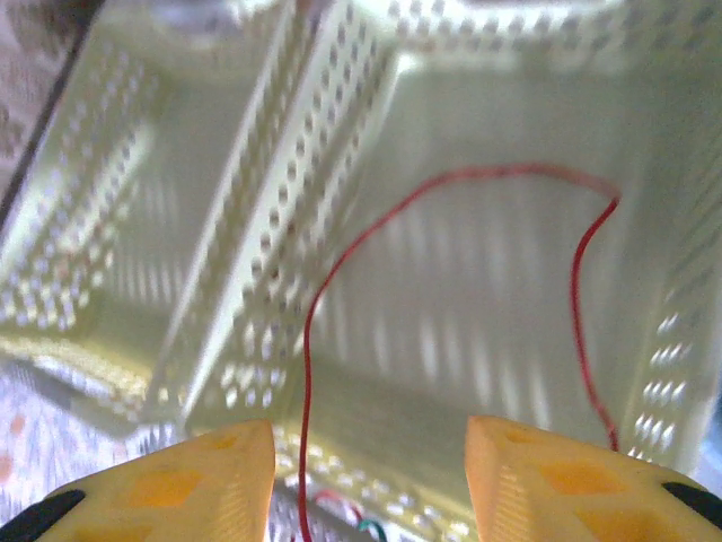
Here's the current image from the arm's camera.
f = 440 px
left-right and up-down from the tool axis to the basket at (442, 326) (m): right: 0.047, then down: 0.069
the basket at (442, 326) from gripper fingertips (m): 0.175
